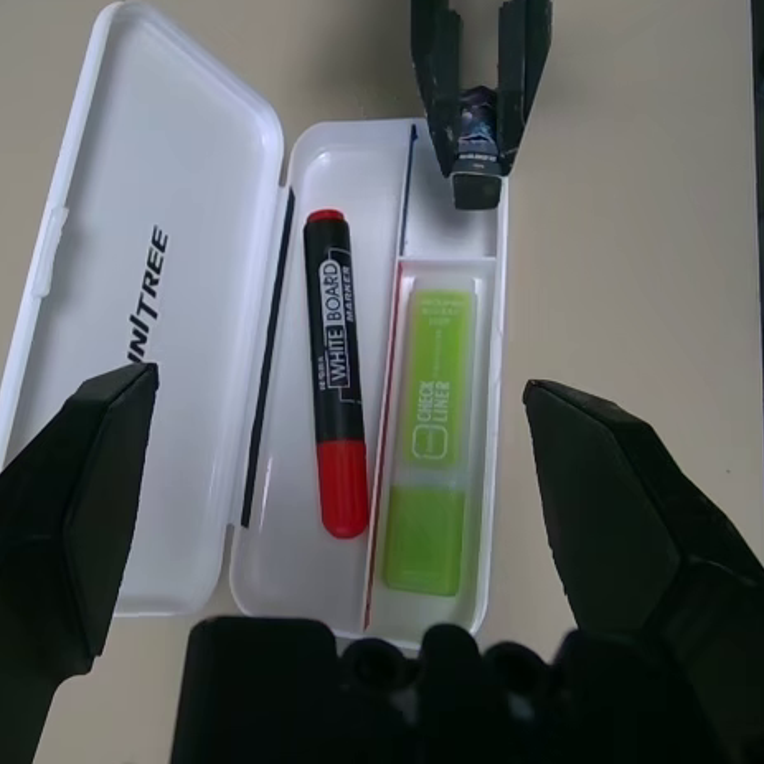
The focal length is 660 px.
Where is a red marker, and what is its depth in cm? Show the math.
Location: (332, 395)
Edge pixels: (327, 211), (346, 539)
Apparent span = sqrt((346 - 327)**2 + (539 - 211)**2) = 329 px
Physical span ~ 12.5 cm
Depth = focal length * physical span / apparent span = 660 * 12.5 / 329 = 25.1 cm
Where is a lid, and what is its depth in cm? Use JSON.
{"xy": [141, 301], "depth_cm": 22.0}
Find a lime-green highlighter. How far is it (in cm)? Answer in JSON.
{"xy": [433, 441], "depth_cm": 22.3}
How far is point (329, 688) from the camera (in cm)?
6.0
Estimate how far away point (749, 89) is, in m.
0.241
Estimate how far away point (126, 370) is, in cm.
11.6
